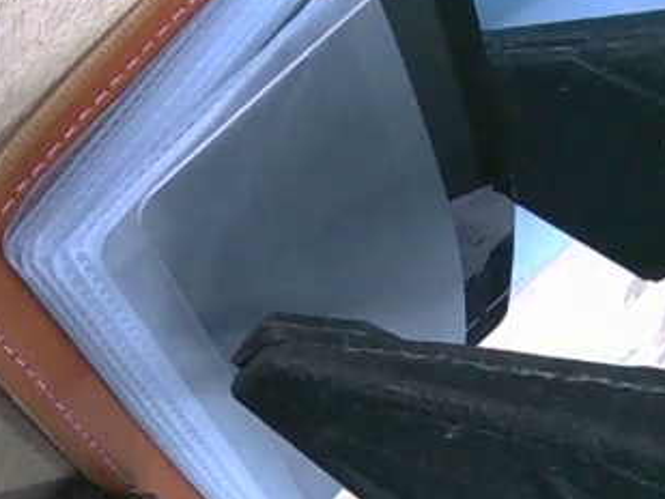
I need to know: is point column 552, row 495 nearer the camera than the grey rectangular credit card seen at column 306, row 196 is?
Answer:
yes
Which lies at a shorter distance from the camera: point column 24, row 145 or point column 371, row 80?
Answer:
point column 24, row 145
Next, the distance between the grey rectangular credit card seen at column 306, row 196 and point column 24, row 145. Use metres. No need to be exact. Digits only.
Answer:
0.04
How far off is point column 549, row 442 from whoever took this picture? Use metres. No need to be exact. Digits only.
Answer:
0.09
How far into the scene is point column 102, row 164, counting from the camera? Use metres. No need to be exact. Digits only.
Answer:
0.11
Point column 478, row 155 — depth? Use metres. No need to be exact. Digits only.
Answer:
0.15
